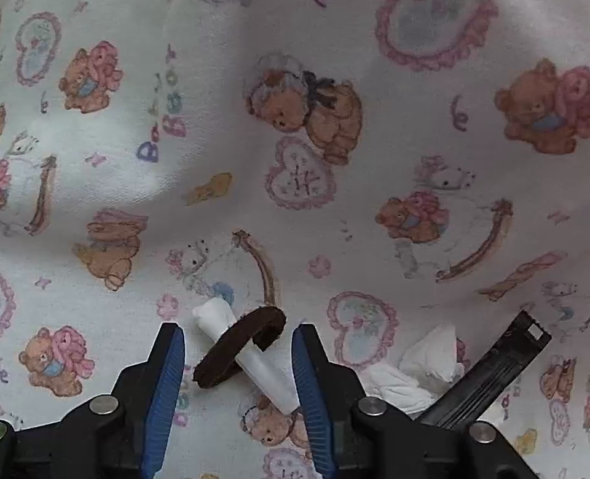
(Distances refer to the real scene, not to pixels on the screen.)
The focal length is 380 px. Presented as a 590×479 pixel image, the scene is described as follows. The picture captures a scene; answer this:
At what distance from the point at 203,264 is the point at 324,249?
0.157 feet

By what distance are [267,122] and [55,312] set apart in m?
0.113

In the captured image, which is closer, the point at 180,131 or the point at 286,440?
the point at 180,131

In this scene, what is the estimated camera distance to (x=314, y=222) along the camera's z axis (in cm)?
13.7

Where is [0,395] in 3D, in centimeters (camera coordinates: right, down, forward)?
(-12.1, 6.8, 11.3)

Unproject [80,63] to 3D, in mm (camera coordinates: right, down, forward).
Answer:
(-82, -70, 119)

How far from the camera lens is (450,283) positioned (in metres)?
0.136

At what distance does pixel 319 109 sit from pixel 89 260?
108 millimetres

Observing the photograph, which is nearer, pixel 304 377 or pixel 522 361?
pixel 304 377

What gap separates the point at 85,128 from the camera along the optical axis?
0.380ft

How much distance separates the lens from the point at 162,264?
14.4 centimetres

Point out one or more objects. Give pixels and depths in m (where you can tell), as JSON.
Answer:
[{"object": "black flat strip", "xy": [491, 368], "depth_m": 0.144}, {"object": "teddy-bear print cloth", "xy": [361, 103], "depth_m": 0.098}, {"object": "crumpled white tissue", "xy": [416, 368], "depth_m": 0.148}, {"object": "small white paper roll", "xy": [270, 373], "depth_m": 0.133}, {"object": "brown felt ring", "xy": [238, 346]}]

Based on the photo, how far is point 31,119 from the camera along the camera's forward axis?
0.407 ft

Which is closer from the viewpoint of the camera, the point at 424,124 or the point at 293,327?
the point at 424,124

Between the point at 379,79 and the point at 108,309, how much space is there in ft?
0.421

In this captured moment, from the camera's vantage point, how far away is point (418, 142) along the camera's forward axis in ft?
0.331

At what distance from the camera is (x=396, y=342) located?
159mm

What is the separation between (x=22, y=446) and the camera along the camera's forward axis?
0.165 feet
